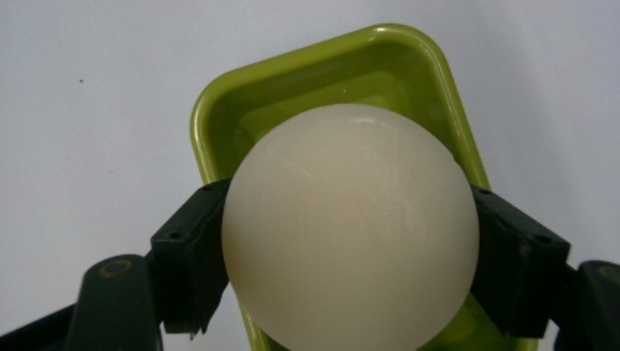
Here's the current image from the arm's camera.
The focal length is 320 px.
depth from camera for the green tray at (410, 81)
approx. 4.8 inches
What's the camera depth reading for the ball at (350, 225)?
approx. 2.7 inches
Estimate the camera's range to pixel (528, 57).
approx. 5.5 inches
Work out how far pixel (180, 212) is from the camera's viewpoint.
approx. 3.0 inches
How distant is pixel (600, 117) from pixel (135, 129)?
approx. 8.2 inches
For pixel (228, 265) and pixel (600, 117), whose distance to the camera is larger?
pixel (600, 117)
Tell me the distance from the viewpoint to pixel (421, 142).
approx. 2.9 inches
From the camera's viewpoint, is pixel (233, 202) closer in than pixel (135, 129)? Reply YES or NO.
YES
